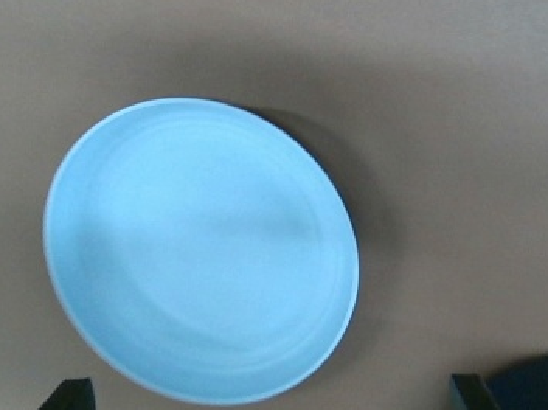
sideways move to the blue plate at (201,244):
5.8 cm left
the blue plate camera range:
38.3 cm
